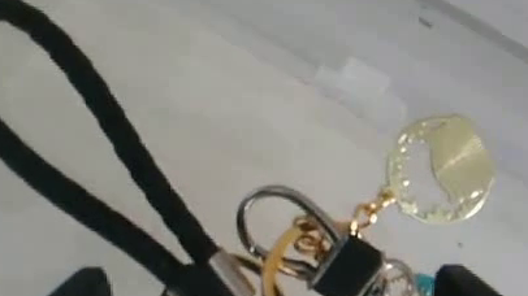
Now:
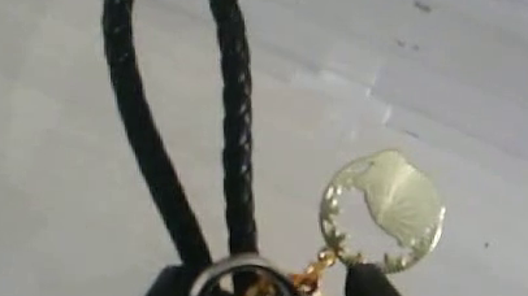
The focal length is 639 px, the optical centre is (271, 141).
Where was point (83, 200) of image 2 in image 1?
[92, 171]
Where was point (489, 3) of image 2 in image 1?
[483, 26]
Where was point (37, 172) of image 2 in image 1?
[47, 140]
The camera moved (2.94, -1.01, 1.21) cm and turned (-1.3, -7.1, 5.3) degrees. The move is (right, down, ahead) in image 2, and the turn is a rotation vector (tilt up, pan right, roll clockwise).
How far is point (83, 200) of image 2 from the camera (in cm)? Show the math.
In image 1: (92, 171)
Lens distortion: small
Without the rotation = (92, 171) rotated by (1.3, 7.1, -5.3) degrees = (178, 168)
Disparity in x = 178 - 83 = 95 px
Pixels from centre = 178 - 271 = -93 px
Depth = (focal length · move right - pixels from centre · move ahead) / disparity = (639 · 2.94 - (-93) · 1.21) / 95 = (1878.66 - (-112.53)) / 95 = 1991.19 / 95 = 21.0 cm
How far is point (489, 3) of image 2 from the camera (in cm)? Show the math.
In image 1: (483, 26)
Lens distortion: small
Without the rotation = (483, 26) rotated by (1.3, 7.1, -5.3) degrees = (563, -19)
Disparity in x = 563 - 489 = 74 px
Pixels from centre = 563 - 271 = 292 px
Depth = (focal length · move right - pixels from centre · move ahead) / disparity = (639 · 2.94 - 292 · 1.21) / 74 = (1878.66 - 353.32) / 74 = 1525.34 / 74 = 20.6 cm
